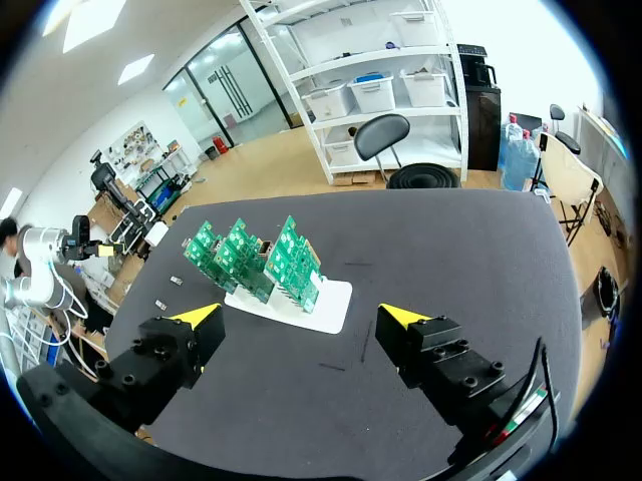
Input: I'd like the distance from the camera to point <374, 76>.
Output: 1108 mm.
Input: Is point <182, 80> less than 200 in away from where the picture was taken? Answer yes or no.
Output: Yes.
